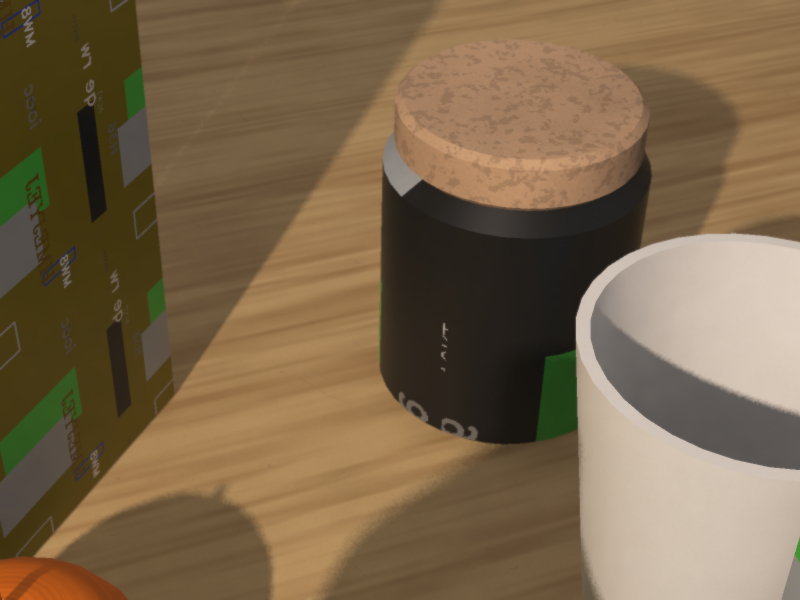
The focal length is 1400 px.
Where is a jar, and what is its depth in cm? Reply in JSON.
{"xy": [503, 230], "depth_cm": 34.8}
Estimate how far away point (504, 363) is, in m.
0.37
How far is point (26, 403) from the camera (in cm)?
33.8
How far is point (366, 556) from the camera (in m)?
0.36
